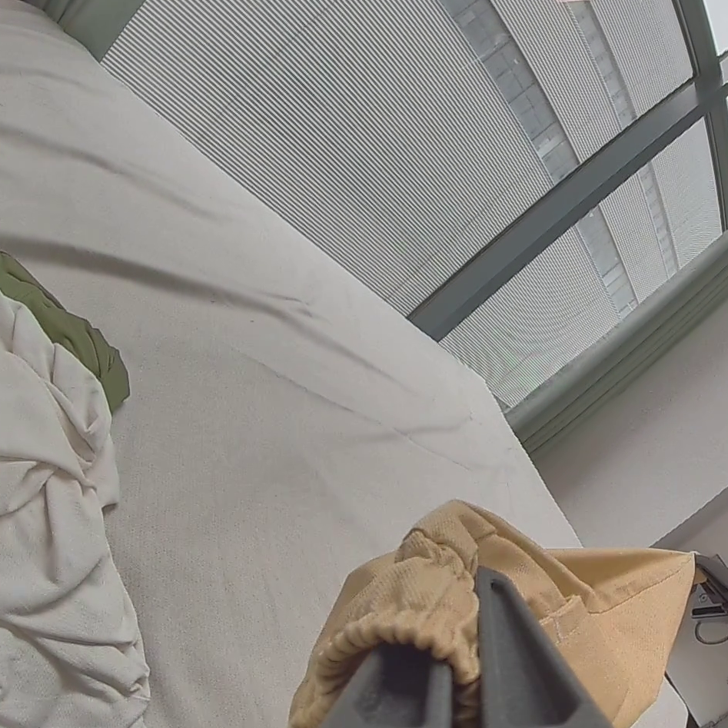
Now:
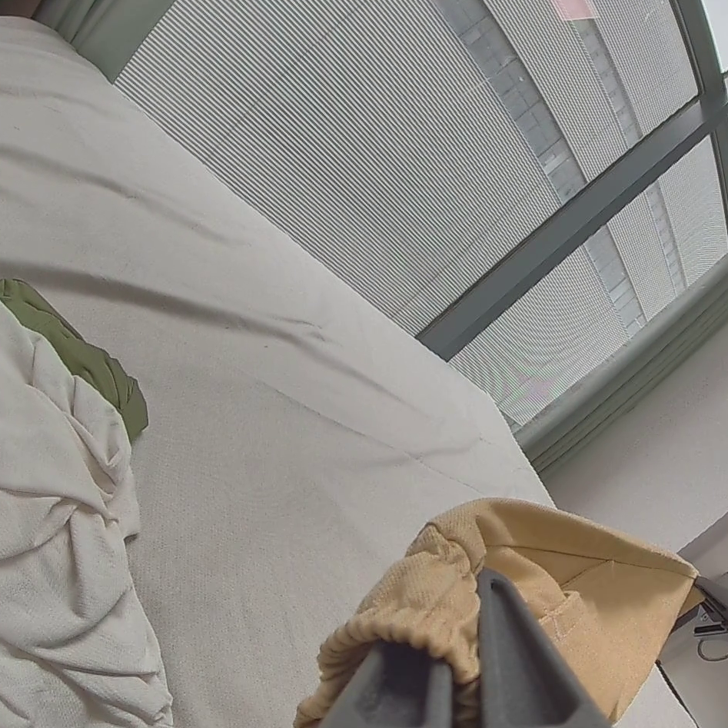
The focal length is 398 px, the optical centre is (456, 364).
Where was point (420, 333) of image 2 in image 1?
[411, 312]
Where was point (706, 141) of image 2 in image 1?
[699, 125]
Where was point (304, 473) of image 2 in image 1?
[289, 446]
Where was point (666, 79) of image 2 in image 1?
[661, 61]
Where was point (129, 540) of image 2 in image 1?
[108, 509]
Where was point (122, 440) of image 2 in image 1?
[102, 408]
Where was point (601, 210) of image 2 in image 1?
[592, 191]
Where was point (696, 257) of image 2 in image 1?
[688, 241]
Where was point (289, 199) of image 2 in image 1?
[278, 177]
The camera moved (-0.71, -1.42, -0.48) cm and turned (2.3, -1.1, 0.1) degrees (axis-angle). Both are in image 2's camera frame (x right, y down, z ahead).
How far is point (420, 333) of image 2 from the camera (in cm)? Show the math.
Match in image 1: (411, 312)
Lens distortion: small
Without the rotation = (411, 312) rotated by (-2.3, 1.1, -0.1) degrees = (419, 328)
Shift in y = 328 - 333 = -5 px, too small to triangulate
Estimated depth ≈ 158.3 cm
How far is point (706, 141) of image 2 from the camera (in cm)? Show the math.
Match in image 1: (699, 125)
Lens distortion: too large to triangulate
Estimated depth ≈ 143.9 cm
